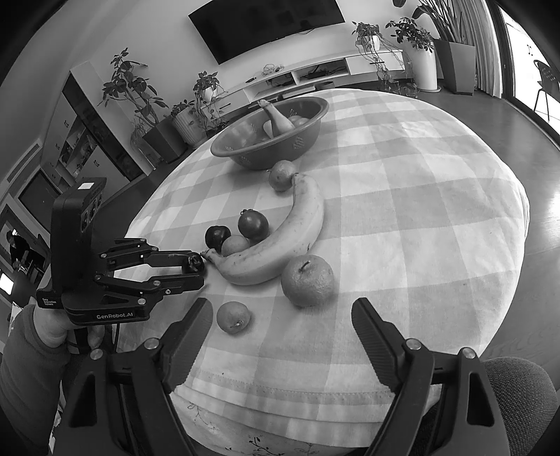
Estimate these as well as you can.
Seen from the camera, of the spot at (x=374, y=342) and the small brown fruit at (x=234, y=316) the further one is the small brown fruit at (x=234, y=316).
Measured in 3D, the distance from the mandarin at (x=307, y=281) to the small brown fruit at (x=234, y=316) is 0.06 metres.
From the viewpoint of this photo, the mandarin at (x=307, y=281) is 0.14 metres away.
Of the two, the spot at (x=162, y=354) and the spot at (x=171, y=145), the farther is the spot at (x=171, y=145).
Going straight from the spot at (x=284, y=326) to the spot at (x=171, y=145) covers 2.69 metres.
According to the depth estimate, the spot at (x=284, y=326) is 0.16 metres from the camera.
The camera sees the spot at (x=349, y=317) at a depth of 0.14 metres.
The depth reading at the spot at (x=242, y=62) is 1.61 metres.
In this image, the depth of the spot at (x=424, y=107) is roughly 0.27 metres.
